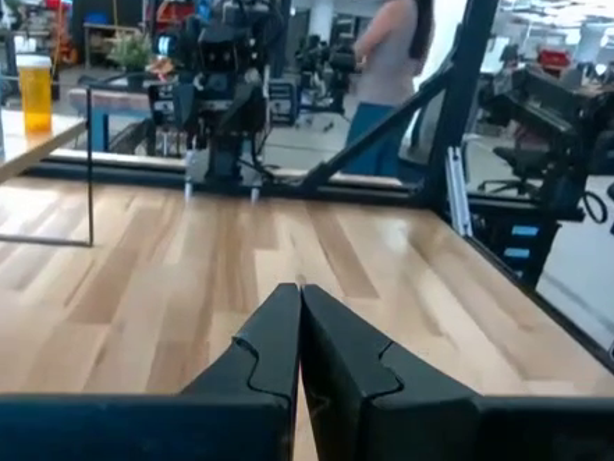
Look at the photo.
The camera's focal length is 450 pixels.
**If you stretched a string from pixel x=82, y=229 straight to pixel x=49, y=21, how long would it be (cm)?**
~467.9 centimeters.

**Straight-line distance, pixel x=249, y=245 to pixel x=568, y=263 (cm)?**
~293.5 centimeters.

**Of pixel x=195, y=273 and pixel x=249, y=245, which one is farther from the camera?**
Pixel x=249, y=245.

